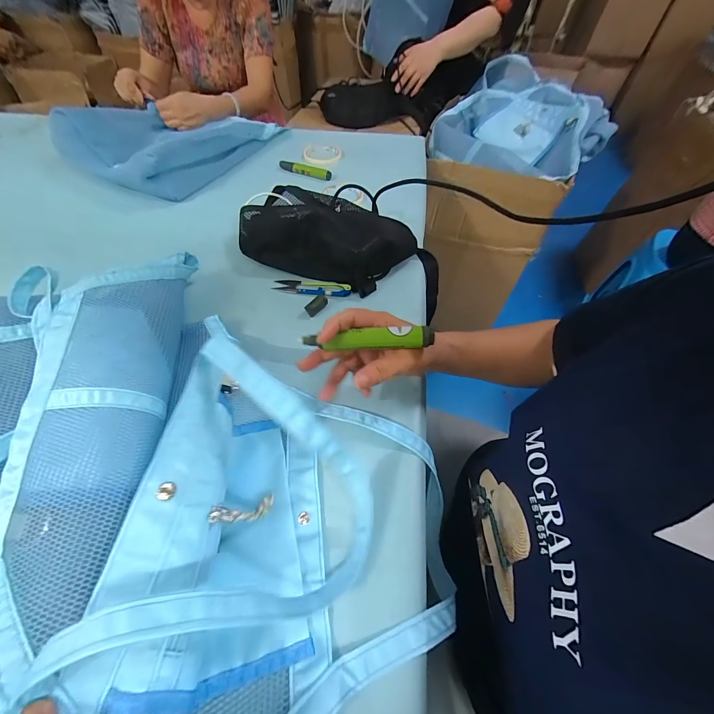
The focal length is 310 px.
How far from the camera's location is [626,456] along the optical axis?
0.635ft

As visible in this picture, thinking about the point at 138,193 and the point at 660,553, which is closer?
the point at 660,553

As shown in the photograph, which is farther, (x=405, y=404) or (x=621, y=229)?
(x=621, y=229)

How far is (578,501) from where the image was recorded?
0.205 meters

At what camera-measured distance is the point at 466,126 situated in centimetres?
94.5

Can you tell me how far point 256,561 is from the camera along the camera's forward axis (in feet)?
0.846

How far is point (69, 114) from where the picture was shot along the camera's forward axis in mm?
629

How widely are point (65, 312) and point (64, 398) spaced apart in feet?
0.334

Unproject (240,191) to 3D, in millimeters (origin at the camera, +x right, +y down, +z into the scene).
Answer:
(-249, -353, 659)

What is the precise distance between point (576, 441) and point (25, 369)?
519mm

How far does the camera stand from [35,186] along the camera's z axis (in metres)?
0.612

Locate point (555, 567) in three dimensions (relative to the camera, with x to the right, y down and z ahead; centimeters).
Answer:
(13.2, 14.0, 20.5)

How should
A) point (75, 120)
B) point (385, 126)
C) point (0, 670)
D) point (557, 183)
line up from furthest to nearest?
point (385, 126), point (557, 183), point (75, 120), point (0, 670)

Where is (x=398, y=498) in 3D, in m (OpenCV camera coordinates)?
(0.041, 0.139, 0.302)

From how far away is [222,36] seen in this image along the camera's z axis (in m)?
0.879

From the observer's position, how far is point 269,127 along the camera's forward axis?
0.740 m

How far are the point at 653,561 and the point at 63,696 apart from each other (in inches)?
13.10

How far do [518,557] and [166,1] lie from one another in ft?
4.524

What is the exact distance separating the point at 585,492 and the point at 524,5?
1387 millimetres

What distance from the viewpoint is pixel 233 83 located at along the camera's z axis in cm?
92.7

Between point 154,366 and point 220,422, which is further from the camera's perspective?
point 154,366

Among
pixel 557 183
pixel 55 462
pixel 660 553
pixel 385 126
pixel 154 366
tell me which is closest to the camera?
pixel 660 553

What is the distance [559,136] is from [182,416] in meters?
1.113
